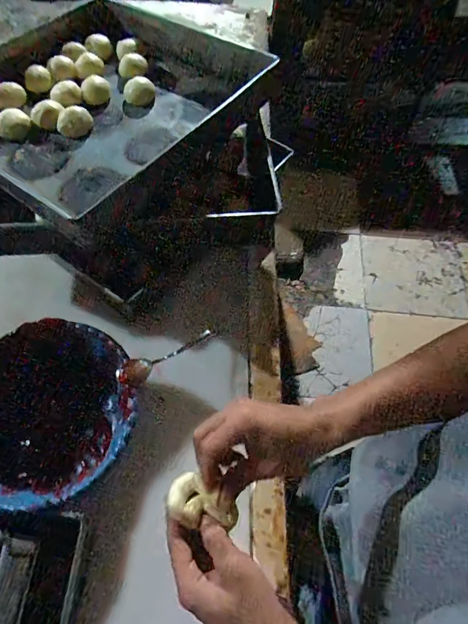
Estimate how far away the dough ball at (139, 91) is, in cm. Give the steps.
Edges: (123, 91), (155, 91)
Physical size ≈ 5.2 cm
Size in pixels = 155 - 123 = 32 px
Focal length ≈ 390 px
Depth = focal length × physical size / size in pixels = 390 × 5.2 / 32 = 63.4 cm
